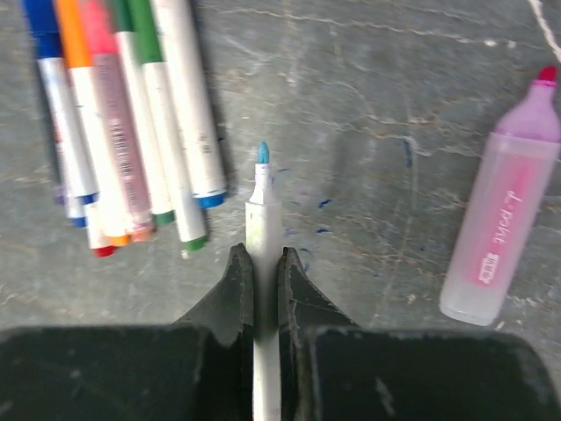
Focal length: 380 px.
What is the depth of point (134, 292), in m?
0.228
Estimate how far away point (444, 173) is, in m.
0.158
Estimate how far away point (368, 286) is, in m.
0.182
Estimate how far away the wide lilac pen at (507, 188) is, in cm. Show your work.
Real size: about 10.4 cm
Edge pixels: (459, 319), (553, 66)
Size in pixels = sqrt((553 - 459)^2 + (319 - 66)^2) = 270 px
Distance = focal length * real size / size in pixels = 380 * 10.4 / 270 = 14.6 cm
